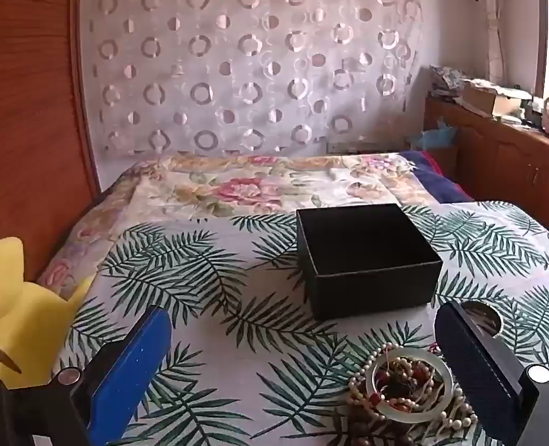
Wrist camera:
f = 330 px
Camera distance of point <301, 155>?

approx. 2.29 metres

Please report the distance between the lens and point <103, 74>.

approx. 1.85 metres

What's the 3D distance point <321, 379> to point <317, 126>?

approx. 2.12 metres

